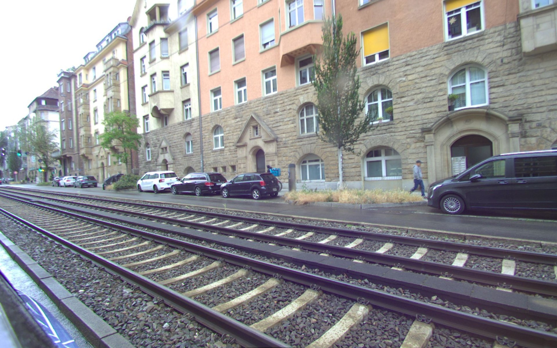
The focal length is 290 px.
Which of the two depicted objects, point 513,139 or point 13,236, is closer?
point 13,236

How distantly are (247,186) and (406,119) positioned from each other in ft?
29.3

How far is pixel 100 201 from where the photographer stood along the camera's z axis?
1739 cm

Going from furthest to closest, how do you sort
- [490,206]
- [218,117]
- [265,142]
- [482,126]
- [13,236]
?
[218,117] > [265,142] > [482,126] > [490,206] > [13,236]

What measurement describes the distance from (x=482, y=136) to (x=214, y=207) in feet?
41.1

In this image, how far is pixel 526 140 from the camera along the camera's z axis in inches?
462

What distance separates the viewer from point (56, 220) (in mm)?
10934

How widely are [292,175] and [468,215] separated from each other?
9174mm

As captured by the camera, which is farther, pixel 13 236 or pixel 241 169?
pixel 241 169

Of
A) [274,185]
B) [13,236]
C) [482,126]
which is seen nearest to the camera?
[13,236]

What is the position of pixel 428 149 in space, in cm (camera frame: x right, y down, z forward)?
(744, -109, 1401)

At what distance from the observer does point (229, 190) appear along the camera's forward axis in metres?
16.6

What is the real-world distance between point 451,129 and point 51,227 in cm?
1635

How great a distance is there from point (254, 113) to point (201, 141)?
6924 mm

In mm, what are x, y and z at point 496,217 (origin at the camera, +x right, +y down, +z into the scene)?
(6679, 1284, 8704)

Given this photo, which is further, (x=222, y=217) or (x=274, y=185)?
(x=274, y=185)

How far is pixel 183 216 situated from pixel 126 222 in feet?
7.08

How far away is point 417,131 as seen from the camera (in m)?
14.4

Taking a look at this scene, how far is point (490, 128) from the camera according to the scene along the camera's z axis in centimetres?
1249

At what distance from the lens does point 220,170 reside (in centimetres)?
2461

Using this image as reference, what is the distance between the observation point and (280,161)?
20230 millimetres

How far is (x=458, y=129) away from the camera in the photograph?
43.6 feet

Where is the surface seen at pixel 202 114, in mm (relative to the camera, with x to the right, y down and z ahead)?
(-6444, -5101, 26130)
